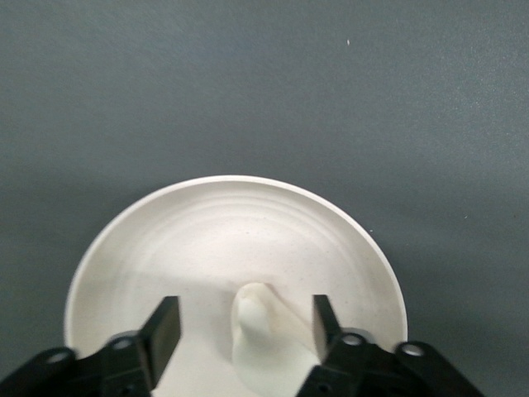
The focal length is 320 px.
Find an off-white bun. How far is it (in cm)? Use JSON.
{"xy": [264, 335], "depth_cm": 19.1}
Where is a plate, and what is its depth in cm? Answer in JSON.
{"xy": [207, 224], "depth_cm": 19.3}
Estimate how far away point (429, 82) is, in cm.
18.4
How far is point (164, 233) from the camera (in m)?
0.194
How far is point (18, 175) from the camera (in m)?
0.196
